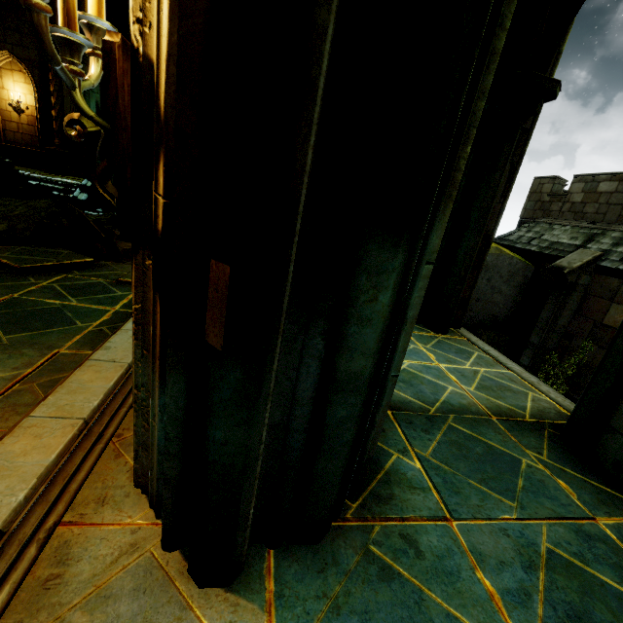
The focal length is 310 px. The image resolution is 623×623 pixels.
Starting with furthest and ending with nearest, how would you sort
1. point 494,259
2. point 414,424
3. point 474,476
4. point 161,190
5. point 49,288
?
1. point 494,259
2. point 49,288
3. point 414,424
4. point 474,476
5. point 161,190

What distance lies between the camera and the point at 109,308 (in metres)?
4.09

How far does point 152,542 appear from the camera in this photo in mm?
1371

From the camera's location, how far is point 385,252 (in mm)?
1025

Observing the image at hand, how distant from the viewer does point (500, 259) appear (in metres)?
13.6

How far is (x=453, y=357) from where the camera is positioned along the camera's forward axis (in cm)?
398

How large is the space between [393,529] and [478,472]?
0.86 metres

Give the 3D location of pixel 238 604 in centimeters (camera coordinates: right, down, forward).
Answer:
(-29, 115, 122)

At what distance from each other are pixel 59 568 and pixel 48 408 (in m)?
0.89

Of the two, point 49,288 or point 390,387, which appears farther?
point 49,288

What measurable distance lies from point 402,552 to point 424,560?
0.11 meters

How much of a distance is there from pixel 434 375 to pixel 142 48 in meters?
3.44

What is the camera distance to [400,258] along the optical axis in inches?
41.8

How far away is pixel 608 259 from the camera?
429 inches

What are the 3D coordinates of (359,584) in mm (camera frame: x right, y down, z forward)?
(211, 1197, 1365)

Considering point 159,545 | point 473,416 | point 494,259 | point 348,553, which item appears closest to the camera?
point 159,545

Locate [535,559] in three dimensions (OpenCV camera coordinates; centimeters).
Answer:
(117, 129, 162)

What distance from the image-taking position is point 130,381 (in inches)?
90.3

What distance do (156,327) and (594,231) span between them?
16.4 m

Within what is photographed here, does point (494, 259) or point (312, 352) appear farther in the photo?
point (494, 259)

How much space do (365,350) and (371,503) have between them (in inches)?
44.0

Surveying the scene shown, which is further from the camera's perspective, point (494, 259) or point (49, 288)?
point (494, 259)

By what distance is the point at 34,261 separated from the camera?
4812 mm
